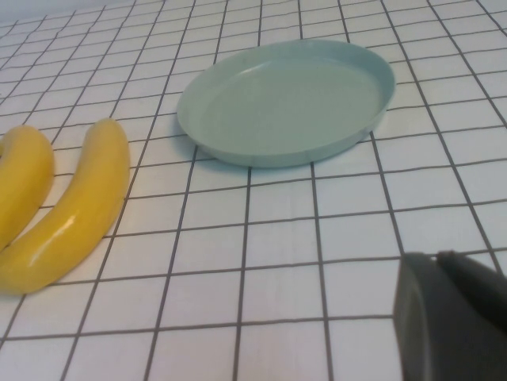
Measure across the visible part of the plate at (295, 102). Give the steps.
Actual size ≈ 20.7 cm
Edge pixels: (177, 119), (394, 88)
Apparent size = √((394 - 177)² + (119 - 88)²) = 219 px
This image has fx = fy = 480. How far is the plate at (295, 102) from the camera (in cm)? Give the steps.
Distance = focal length · actual size / apparent size = 480 · 20.7 / 219 = 45.4 cm
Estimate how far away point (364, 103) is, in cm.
46.0
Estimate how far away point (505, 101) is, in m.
0.427
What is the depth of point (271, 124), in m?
0.463
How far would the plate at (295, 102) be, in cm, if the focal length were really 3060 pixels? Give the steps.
Distance = focal length · actual size / apparent size = 3060 · 20.7 / 219 = 289.2 cm
